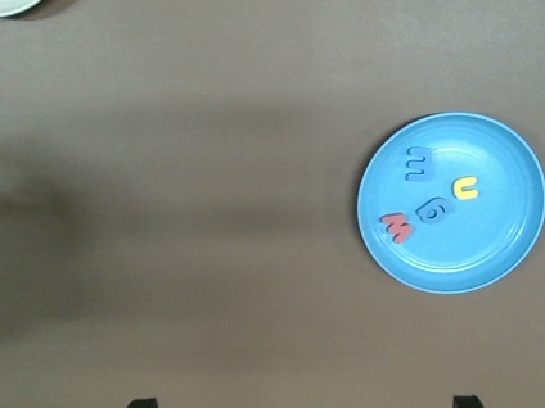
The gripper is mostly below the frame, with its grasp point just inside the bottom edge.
How much lateral travel brings the tool tip in line with the blue plate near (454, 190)?
Answer: Right by 13.6 cm.
I need the approach-axis distance from the fingertips to the blue plate.
Answer: 37.8 cm.
Please report the up or down distance, in the wrist camera image, between the gripper's pointing line and the blue plate.
Answer: Up by 5.2 cm.
